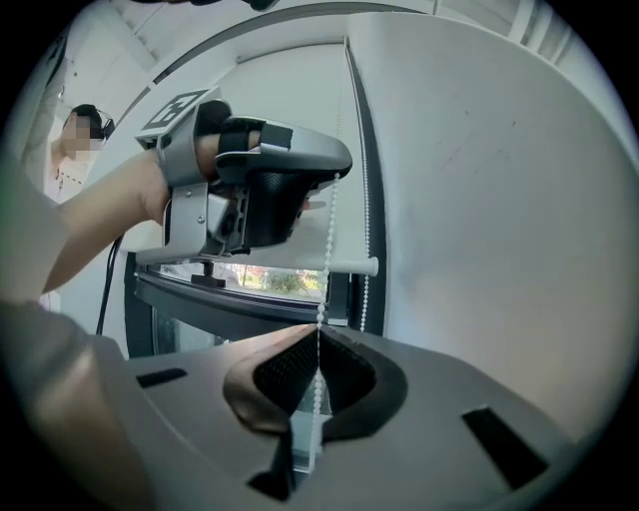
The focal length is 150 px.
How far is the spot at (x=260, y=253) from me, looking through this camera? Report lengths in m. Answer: About 0.199 m.
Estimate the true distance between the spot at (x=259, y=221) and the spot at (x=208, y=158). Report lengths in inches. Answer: About 2.9 in.
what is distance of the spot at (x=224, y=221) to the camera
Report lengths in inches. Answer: Its depth is about 4.2 in.
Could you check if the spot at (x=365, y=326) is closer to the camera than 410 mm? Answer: yes
